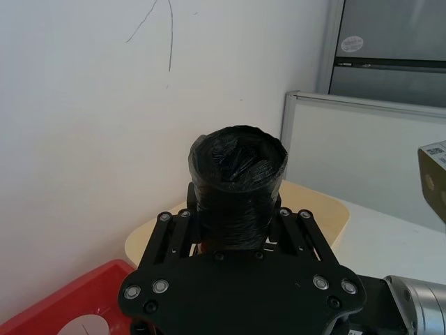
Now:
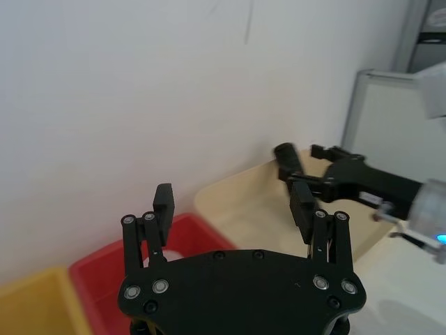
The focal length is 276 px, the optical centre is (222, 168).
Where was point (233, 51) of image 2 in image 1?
[154, 81]
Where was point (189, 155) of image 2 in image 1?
[114, 195]
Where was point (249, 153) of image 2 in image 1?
[183, 183]
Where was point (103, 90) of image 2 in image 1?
out of view
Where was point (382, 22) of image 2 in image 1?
[303, 47]
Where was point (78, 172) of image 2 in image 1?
out of view
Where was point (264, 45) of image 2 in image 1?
[188, 73]
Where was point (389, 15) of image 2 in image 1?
[307, 41]
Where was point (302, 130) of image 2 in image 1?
hidden
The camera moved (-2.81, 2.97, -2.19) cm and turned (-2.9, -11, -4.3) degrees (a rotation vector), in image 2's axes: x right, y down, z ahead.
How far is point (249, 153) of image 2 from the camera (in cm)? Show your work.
Same point in image 1: (183, 183)
Lens distortion: small
Corrected for the turn = (183, 183) rotated by (2.9, 11, 4.3) degrees = (236, 168)
Shift in y = 168 - 153 = 15 px
Pixels from centre = 168 - 168 = 0 px
Depth = (focal length * move down - pixels from centre * move ahead) / shift = (276 * 2.97 - 0 * (-2.19)) / 15 = (819.72 - 0) / 15 = 819.72 / 15 = 54.6 cm
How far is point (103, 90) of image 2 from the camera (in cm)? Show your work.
Same point in image 1: out of view, so can't triangulate
Depth ~ 31.8 cm
